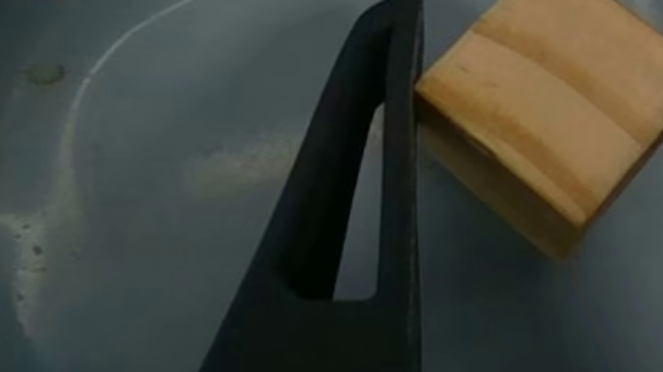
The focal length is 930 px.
camera to the small light-wood cube distance pls
Give it in cm. No need to be exact.
11 centimetres
